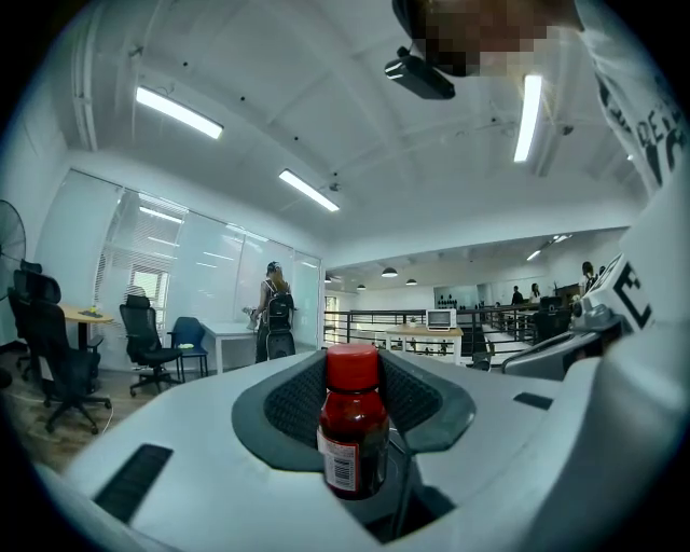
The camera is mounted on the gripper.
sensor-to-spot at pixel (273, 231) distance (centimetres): 309
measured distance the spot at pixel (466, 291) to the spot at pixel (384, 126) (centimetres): 516
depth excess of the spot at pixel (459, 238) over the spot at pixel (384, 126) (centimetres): 64
